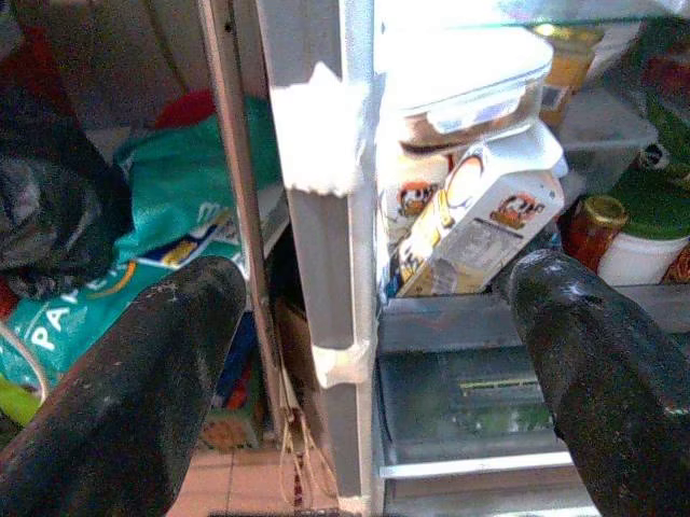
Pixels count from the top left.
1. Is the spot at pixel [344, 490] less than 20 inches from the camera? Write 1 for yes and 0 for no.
1
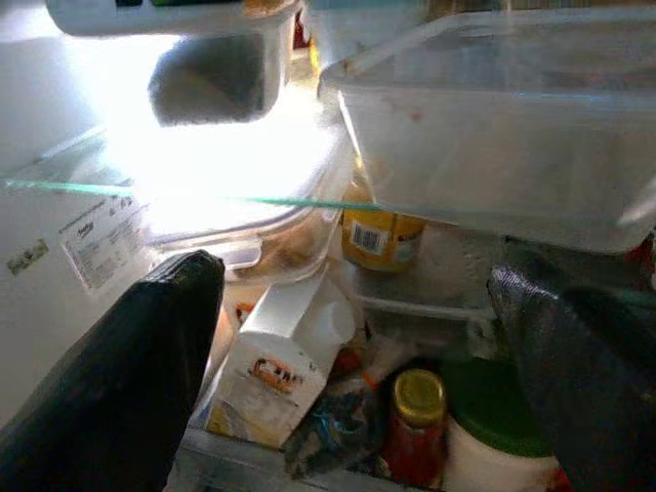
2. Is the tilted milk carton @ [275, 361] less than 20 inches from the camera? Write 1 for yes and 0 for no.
1
